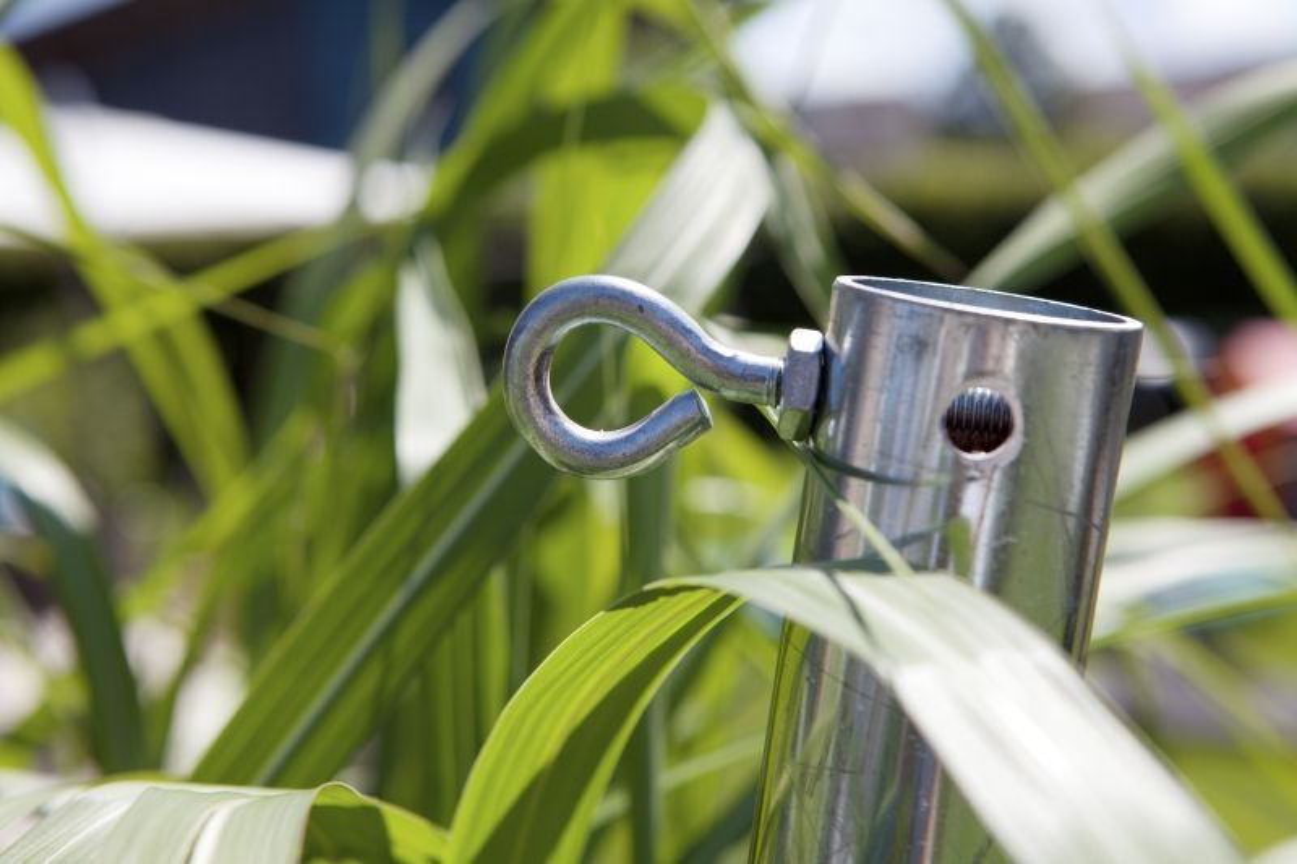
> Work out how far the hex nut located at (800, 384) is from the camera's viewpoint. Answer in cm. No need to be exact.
Roughly 32 centimeters
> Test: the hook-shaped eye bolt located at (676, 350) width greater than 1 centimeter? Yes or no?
Yes
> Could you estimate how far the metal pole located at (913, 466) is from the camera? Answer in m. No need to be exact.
Roughly 0.31 meters
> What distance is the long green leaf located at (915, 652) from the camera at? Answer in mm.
Roughly 261 millimeters
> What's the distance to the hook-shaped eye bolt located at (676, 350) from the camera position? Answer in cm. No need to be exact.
Roughly 32 centimeters
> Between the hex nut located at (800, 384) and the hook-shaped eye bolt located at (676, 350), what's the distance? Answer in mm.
Roughly 18 millimeters
